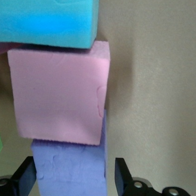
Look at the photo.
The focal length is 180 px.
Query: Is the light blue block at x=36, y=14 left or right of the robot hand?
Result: Left
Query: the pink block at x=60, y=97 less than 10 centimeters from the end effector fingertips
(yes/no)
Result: Yes
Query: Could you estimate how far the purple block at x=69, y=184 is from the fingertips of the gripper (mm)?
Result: Roughly 17 millimeters
